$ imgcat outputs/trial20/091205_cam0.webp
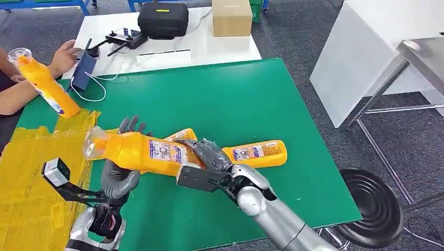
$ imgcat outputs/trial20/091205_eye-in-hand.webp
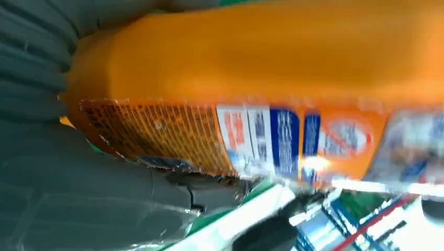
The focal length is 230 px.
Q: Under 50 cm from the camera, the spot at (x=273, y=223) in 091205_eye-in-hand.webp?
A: No.
